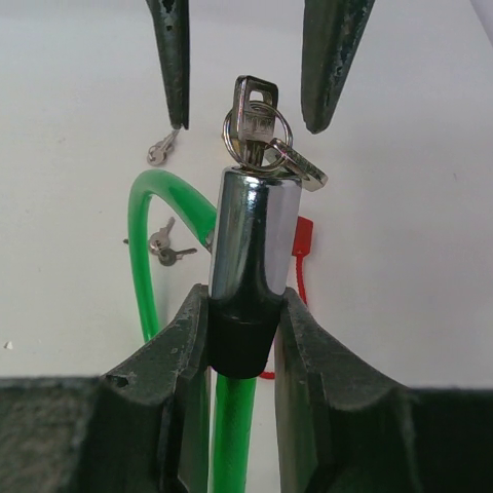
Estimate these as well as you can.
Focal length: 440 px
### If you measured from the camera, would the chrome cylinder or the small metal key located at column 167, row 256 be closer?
chrome cylinder

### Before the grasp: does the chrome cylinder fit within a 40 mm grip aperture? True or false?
True

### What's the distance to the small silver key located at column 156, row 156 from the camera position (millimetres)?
385

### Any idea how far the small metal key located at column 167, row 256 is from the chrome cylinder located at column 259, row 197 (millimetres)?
255

